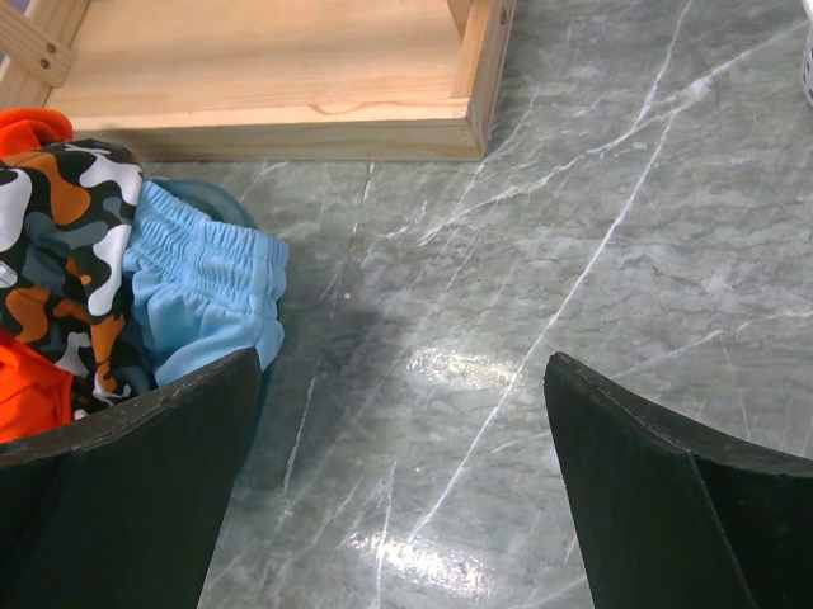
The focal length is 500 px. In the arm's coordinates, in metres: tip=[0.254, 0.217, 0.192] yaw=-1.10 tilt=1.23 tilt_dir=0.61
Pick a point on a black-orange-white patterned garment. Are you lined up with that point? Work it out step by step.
Black-orange-white patterned garment: pixel (69, 196)
Going straight down, the gripper lands at: (516, 420)
Gap right in the image ≈ -0.239 m
Gap up in the image ≈ 0.127 m
Image right, in the arm's axes = (cos(yaw), sin(yaw)) = (cos(-1.10), sin(-1.10)) = (0.454, -0.891)
Image up, in the arm's axes = (-sin(yaw), cos(yaw)) = (0.891, 0.454)
Move = gap right × image right + gap up × image up = -0.239 × (0.454, -0.891) + 0.127 × (0.891, 0.454) = (0.005, 0.271) m
Target = tip + move = (0.254, 0.217) + (0.005, 0.271) = (0.259, 0.488) m
Distance to move = √(0.005² + 0.271²) = 0.271 m
Lined up (within 0.02 m)? 0.271 ≥ 0.02, so no
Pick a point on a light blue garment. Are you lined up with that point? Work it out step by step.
Light blue garment: pixel (207, 278)
Going straight down, the gripper lands at: (516, 420)
Gap right in the image ≈ -0.147 m
Gap up in the image ≈ 0.071 m
Image right, in the arm's axes = (cos(yaw), sin(yaw)) = (cos(-1.10), sin(-1.10)) = (0.454, -0.891)
Image up, in the arm's axes = (-sin(yaw), cos(yaw)) = (0.891, 0.454)
Move = gap right × image right + gap up × image up = -0.147 × (0.454, -0.891) + 0.071 × (0.891, 0.454) = (-0.003, 0.163) m
Target = tip + move = (0.254, 0.217) + (-0.003, 0.163) = (0.251, 0.380) m
Distance to move = √((-0.003)² + 0.163²) = 0.163 m
Lined up (within 0.02 m)? 0.163 ≥ 0.02, so no
